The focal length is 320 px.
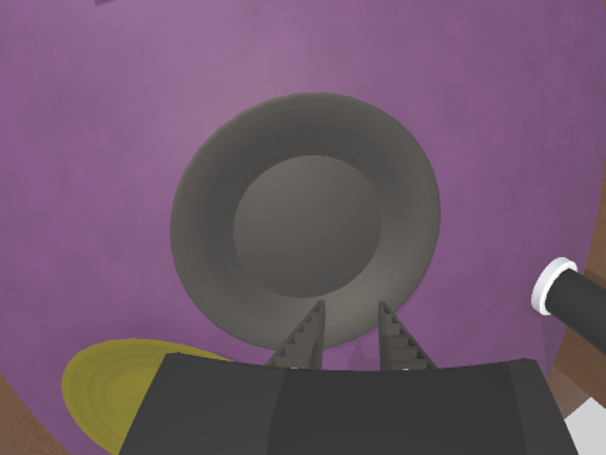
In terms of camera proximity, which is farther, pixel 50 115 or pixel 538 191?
pixel 538 191

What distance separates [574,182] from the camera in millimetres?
310

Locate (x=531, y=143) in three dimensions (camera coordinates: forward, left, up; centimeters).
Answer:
(27.5, -24.2, 8.9)

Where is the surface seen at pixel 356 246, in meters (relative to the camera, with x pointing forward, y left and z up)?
(0.272, -0.045, -0.016)

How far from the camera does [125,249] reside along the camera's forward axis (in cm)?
24.0

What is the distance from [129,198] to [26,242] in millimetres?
122

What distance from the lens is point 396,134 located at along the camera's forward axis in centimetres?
22.5

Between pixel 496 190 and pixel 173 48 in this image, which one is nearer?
pixel 173 48

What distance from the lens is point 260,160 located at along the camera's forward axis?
22.8 centimetres

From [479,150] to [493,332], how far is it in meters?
0.260

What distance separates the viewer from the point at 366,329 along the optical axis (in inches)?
11.19

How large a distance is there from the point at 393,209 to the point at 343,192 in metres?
0.046

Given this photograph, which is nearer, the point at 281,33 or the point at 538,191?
the point at 281,33

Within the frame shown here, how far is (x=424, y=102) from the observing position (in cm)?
24.0

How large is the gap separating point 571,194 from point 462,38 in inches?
10.37

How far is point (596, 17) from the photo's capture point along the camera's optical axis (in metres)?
0.228

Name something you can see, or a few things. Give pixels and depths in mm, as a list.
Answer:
- plate [304,218]: 254 mm

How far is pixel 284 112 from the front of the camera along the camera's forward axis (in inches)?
8.17
